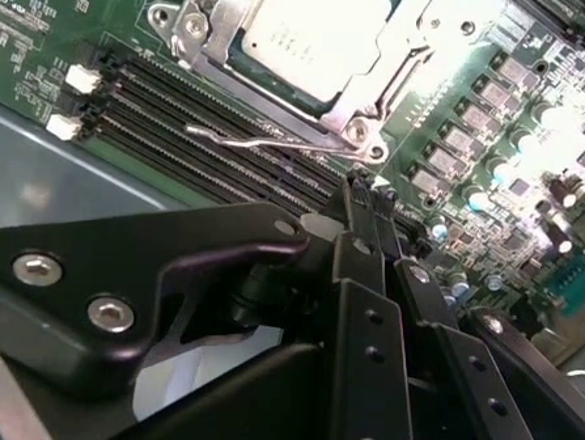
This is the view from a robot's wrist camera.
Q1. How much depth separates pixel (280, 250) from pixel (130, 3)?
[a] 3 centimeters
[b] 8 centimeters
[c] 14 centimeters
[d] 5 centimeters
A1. b

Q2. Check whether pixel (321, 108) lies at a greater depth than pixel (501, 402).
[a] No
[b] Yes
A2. b

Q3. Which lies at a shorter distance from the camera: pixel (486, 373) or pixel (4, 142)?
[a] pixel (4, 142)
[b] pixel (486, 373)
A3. b

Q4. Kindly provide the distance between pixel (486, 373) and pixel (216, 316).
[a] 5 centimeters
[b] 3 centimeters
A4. a

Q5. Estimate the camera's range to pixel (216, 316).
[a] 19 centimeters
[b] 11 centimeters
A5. b

